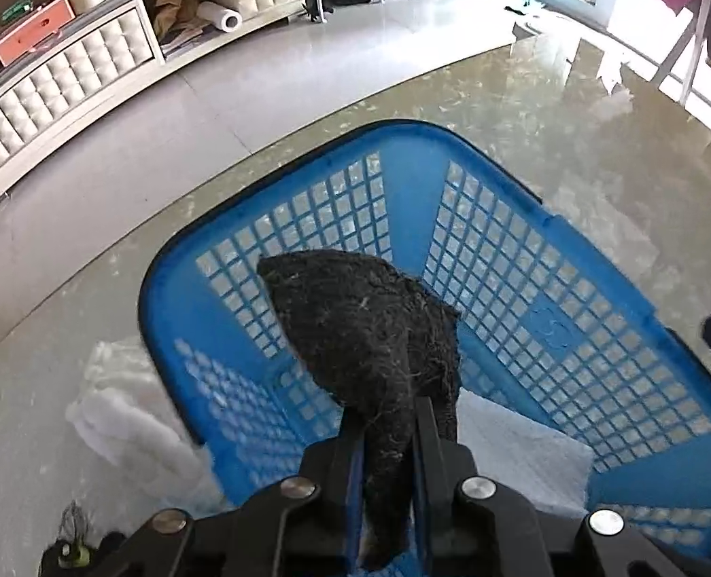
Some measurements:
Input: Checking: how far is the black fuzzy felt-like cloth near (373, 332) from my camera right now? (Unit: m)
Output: The black fuzzy felt-like cloth near (373, 332) sits 0.11 m from the camera.
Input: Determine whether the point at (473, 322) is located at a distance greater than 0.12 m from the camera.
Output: Yes.
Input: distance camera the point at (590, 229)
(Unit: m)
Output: From where the picture was taken, the point at (590, 229) is about 0.33 m away.
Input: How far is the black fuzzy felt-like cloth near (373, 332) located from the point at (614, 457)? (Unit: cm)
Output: Measured in 3D, the distance from the black fuzzy felt-like cloth near (373, 332) to the point at (614, 457) is 19 cm.
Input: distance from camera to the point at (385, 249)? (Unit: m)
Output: Along the camera's viewing axis, the point at (385, 249) is 0.28 m out.
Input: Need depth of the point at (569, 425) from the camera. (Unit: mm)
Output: The camera sees the point at (569, 425) at a depth of 231 mm.
